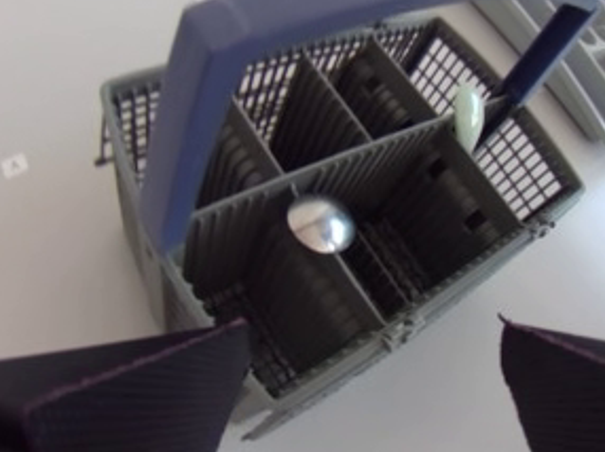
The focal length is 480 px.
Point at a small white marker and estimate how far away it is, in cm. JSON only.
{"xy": [15, 163], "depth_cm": 25.4}
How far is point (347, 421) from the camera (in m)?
0.265
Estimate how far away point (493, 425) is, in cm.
29.7
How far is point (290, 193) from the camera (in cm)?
20.9
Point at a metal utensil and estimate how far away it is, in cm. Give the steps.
Position in the image: (320, 222)
Opposite edges: (297, 199), (346, 248)
Size in the image = √((346 - 297)² + (248 - 199)²) = 69 px
Physical size ≈ 3.0 cm
Distance from the camera = focal length · physical size / size in the image = 480 · 3.0 / 69 = 20.9 cm
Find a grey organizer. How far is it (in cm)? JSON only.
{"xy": [601, 83], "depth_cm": 53.9}
